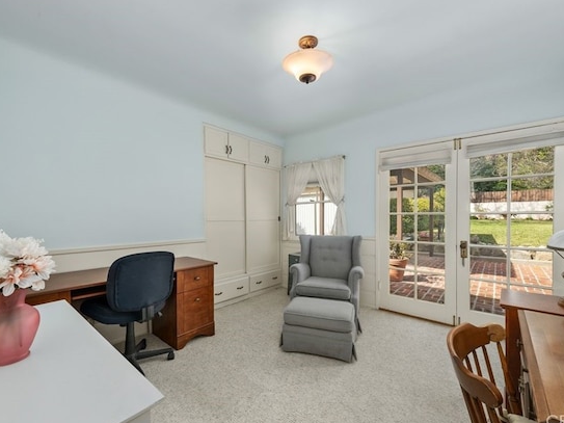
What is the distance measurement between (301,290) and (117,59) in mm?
2837

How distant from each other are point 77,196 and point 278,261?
2952 millimetres

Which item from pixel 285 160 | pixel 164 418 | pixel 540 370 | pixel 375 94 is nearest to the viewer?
pixel 540 370

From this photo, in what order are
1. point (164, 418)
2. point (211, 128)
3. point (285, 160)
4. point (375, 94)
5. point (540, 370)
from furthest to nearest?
point (285, 160) > point (211, 128) > point (375, 94) > point (164, 418) > point (540, 370)

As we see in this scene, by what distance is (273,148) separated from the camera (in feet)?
13.7

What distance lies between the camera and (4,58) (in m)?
1.89

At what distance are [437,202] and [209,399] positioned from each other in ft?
9.70

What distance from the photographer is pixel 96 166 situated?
2.36m

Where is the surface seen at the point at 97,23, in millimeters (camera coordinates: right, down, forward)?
(-1310, -1330, 1732)

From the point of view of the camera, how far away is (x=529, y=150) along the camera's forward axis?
2465 mm

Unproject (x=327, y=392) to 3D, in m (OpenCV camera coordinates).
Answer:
(0.32, 1.27, 1.78)

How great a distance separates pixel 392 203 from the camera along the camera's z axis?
10.7ft

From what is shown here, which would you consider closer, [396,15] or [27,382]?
[27,382]

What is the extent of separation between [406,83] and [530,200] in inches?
64.9

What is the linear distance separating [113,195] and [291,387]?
2348 mm

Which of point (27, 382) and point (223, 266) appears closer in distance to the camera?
point (27, 382)

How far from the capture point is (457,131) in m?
2.80

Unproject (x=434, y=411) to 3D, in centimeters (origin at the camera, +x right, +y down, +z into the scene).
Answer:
(97, 128, 164)

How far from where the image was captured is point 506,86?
2525 millimetres

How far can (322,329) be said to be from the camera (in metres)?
2.19

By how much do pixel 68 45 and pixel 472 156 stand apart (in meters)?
3.87

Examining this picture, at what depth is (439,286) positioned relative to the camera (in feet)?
9.67

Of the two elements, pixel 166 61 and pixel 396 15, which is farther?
pixel 166 61
